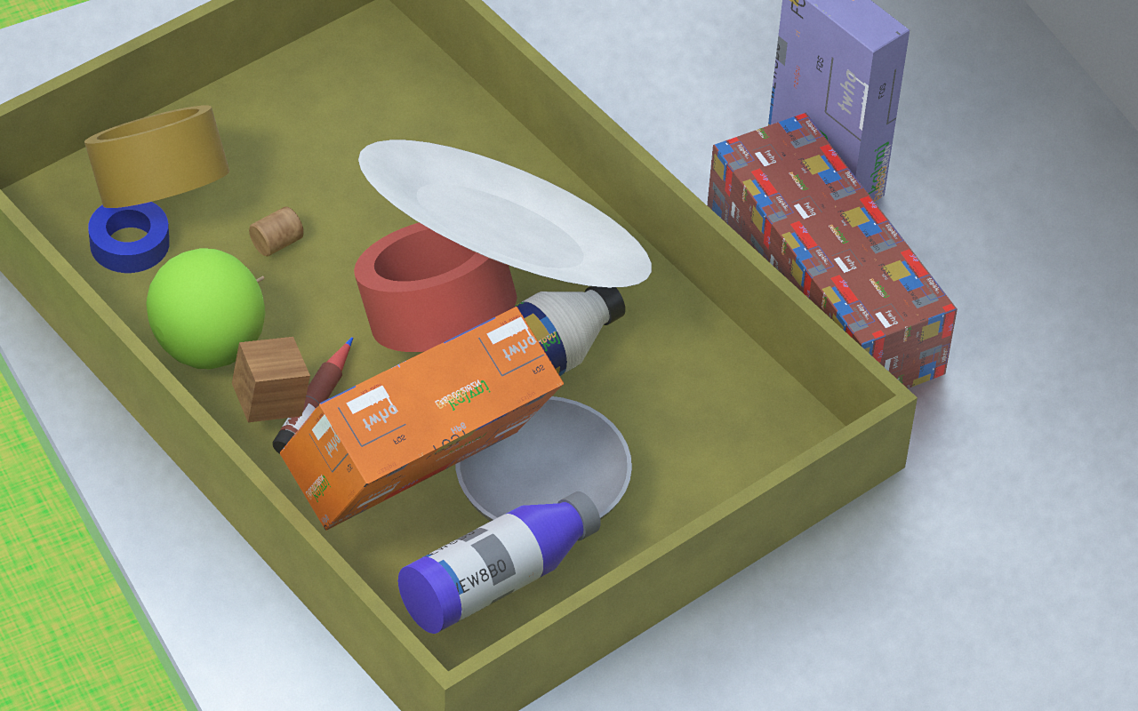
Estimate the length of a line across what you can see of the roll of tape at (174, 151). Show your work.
Physical size: about 9.2 cm
Edges: (94, 174), (220, 139)
Size in the image = sqrt((220 - 94)^2 + (174 - 139)^2) = 131 px
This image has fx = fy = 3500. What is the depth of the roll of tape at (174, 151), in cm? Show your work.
Depth = focal length * physical size / size in the image = 3500 * 9.2 / 131 = 245.8 cm
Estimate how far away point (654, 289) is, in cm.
251.3
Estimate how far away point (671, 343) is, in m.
2.480
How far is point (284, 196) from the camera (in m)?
2.559
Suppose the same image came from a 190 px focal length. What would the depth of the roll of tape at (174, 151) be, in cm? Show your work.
Depth = focal length * physical size / size in the image = 190 * 9.2 / 131 = 13.3 cm
